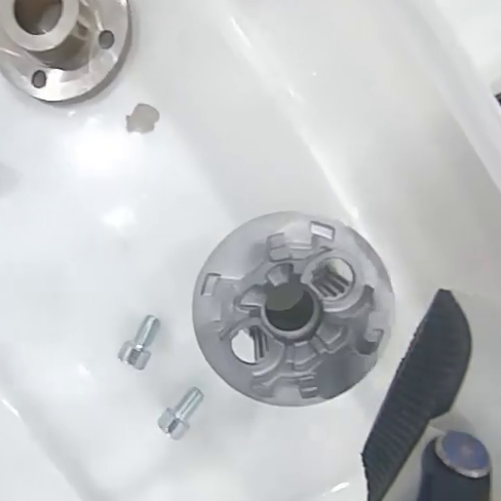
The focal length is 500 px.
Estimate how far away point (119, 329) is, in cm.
21.4
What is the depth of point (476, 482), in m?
0.07
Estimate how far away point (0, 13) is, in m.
0.18
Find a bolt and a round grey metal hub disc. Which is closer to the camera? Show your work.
Bolt: at (135, 353), depth ≈ 21.1 cm
Round grey metal hub disc: at (58, 14), depth ≈ 18.3 cm
Compare the depths: 18.3 < 21.1
Closer: round grey metal hub disc
